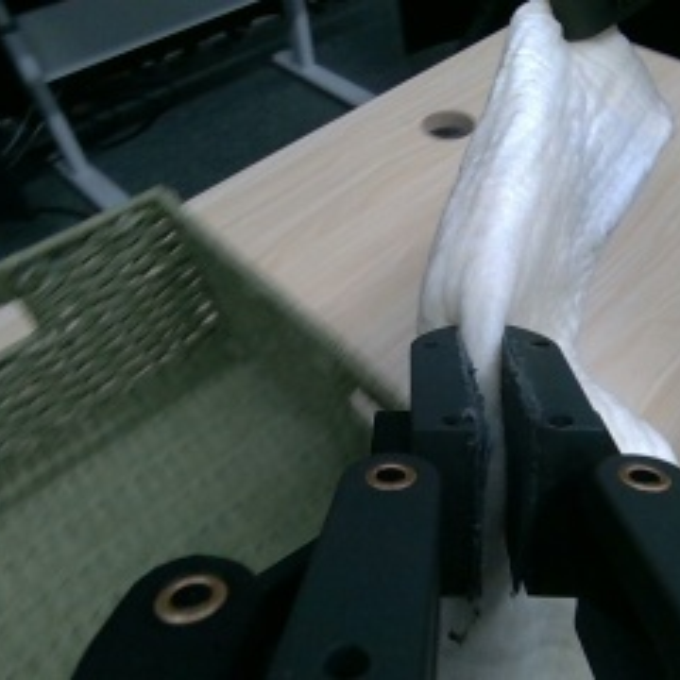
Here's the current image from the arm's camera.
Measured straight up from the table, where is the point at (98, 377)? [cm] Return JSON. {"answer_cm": 2.6}
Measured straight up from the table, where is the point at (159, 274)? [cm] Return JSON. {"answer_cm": 7.1}
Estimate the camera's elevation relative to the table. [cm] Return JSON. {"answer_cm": 31.6}
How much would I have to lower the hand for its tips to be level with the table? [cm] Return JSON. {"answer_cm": 22.3}
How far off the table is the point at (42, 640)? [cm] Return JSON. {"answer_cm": 0.0}
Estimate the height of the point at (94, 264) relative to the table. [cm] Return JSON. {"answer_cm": 9.6}
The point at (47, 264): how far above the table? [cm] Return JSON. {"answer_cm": 10.7}
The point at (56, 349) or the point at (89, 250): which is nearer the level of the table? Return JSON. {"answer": "point at (56, 349)"}
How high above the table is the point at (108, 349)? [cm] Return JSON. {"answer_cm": 4.0}
